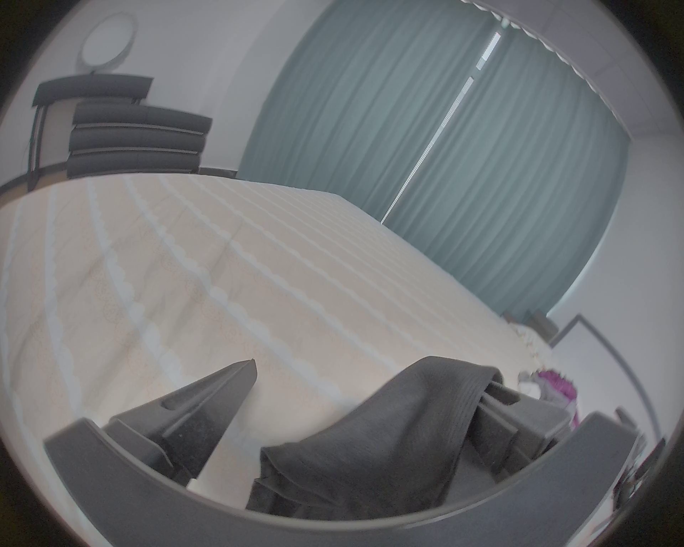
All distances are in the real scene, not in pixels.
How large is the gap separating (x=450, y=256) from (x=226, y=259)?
4.809 feet

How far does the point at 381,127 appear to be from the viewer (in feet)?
3.804

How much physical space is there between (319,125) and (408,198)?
97.8cm

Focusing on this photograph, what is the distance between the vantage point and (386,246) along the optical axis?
681mm

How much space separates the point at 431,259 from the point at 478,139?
0.975 m

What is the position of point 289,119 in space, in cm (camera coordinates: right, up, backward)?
(-47.7, 142.1, -135.8)

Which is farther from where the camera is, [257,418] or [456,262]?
[456,262]

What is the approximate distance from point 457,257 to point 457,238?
0.148 m

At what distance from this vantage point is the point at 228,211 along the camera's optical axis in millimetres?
301

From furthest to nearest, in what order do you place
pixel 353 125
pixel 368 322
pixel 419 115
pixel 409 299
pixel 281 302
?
pixel 353 125 → pixel 419 115 → pixel 409 299 → pixel 368 322 → pixel 281 302

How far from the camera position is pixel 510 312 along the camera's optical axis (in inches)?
47.59

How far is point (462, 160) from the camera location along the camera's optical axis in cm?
103.8

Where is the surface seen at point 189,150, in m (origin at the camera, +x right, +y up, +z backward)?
(-1.343, 1.090, -1.149)

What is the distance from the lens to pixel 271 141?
1.489 metres

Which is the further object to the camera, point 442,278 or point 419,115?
point 419,115

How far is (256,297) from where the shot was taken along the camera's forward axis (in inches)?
7.42

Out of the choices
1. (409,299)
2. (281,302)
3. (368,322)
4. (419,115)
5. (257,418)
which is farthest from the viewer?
(419,115)

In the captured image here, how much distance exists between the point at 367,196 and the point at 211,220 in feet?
4.282

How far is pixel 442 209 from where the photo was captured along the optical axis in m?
1.208

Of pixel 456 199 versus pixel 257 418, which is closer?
pixel 257 418

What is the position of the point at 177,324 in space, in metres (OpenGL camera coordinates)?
(-0.134, -0.042, -0.117)

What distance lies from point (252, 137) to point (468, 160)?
198.1 centimetres

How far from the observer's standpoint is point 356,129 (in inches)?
48.05
